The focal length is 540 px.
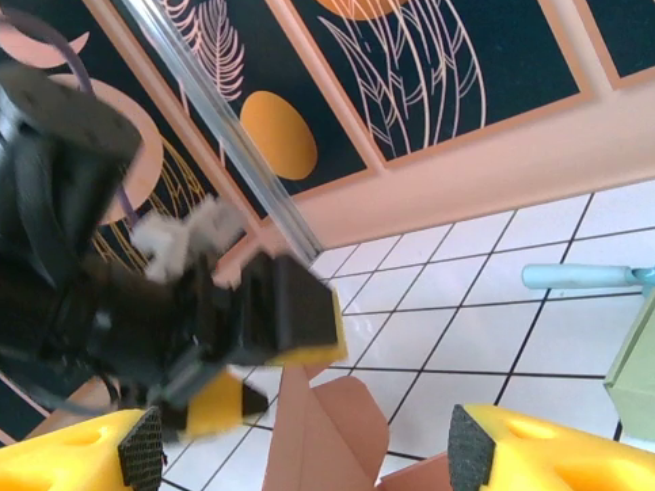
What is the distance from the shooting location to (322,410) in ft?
1.166

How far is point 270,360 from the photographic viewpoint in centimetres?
24.8

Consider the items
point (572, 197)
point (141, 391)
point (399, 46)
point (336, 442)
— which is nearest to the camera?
point (141, 391)

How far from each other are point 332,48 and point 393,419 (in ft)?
1.764

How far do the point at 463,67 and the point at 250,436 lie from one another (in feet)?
1.748

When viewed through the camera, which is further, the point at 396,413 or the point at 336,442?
the point at 396,413

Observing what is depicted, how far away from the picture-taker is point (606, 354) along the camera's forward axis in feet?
1.459

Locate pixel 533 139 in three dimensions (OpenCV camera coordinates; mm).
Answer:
(265, -137, 706)

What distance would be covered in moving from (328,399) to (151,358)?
0.148 metres

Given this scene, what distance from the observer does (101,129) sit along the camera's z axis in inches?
8.22

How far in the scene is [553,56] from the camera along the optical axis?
2.075 feet

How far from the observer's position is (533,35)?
631 mm

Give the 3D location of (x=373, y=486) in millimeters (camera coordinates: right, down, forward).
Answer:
(32, 167, 376)

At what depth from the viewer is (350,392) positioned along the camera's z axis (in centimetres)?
37.2

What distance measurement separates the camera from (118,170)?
0.663ft

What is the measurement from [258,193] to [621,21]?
657 mm

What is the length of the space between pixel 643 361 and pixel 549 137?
1.297ft

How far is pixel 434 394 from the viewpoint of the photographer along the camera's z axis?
0.518 meters

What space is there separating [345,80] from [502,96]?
0.238 m

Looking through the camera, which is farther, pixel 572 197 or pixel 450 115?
pixel 450 115

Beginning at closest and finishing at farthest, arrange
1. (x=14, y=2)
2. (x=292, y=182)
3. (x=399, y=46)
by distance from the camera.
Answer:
(x=399, y=46) < (x=14, y=2) < (x=292, y=182)

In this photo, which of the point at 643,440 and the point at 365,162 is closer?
the point at 643,440

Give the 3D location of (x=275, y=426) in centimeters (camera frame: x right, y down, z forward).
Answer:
(-2.9, 10.0, 29.5)
